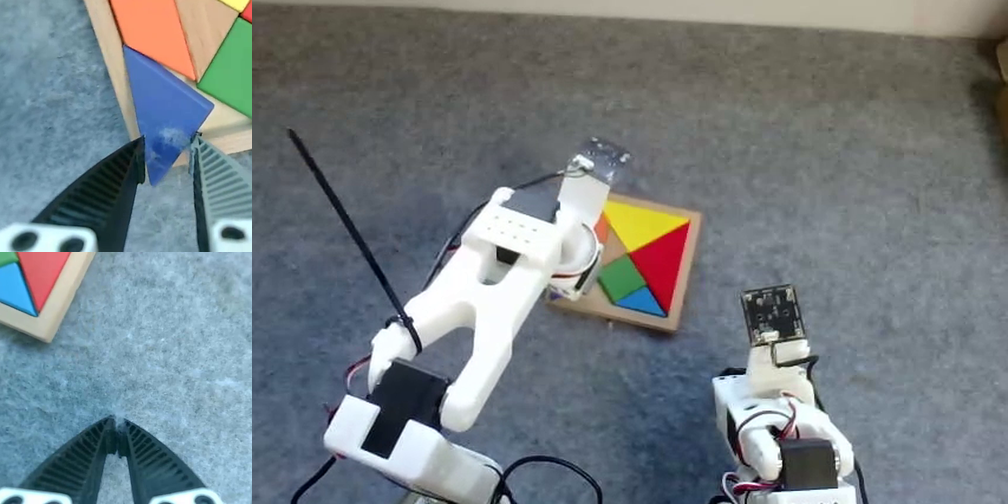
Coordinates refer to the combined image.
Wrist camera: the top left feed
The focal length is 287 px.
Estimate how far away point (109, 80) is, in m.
0.139
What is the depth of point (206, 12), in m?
0.120
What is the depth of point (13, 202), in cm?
16.1
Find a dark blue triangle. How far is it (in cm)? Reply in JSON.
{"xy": [162, 105], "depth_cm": 12.9}
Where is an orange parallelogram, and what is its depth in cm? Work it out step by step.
Position in the image: (143, 7)
Edge pixels: (117, 21), (175, 2)
Size in pixels = sqrt((175 - 117)**2 + (21 - 2)**2) = 61 px
Real size ~ 2.6 cm
Depth = focal length * real size / size in pixels = 287 * 2.6 / 61 = 12.2 cm
